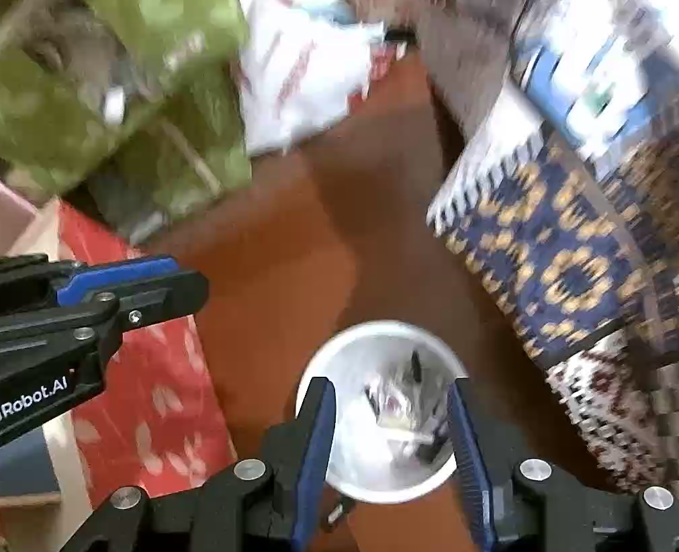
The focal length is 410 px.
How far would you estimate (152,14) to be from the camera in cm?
38.7

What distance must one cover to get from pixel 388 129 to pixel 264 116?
242 millimetres

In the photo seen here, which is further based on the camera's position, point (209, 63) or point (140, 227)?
point (140, 227)

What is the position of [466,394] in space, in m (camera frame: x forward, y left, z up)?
(0.102, -0.033, -0.031)

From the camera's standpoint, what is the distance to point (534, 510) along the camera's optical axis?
0.207 ft

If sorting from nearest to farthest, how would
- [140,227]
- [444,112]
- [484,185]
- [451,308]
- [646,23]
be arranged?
1. [646,23]
2. [484,185]
3. [444,112]
4. [451,308]
5. [140,227]

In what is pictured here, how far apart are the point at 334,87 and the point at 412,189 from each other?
26.1 cm

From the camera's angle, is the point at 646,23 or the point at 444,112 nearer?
the point at 646,23

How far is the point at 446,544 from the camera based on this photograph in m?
0.48

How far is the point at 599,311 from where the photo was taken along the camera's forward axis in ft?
0.72

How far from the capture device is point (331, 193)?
2.454 ft

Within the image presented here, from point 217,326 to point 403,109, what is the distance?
21.38 inches

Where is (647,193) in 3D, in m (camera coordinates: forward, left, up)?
(0.175, -0.164, 0.047)

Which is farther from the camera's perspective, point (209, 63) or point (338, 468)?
point (209, 63)

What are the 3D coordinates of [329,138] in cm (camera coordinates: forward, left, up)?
(79.8, 2.4, 27.4)

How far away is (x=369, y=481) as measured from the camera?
0.43m

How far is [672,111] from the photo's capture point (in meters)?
0.14

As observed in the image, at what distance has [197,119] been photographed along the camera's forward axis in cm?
66.5

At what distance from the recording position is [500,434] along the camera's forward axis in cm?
8.4

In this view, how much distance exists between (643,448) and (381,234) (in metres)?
0.54

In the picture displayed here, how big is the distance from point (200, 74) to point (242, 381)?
0.48 meters

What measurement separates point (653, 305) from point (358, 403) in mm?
446

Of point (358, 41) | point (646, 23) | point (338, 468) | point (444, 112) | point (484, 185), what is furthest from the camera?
point (358, 41)
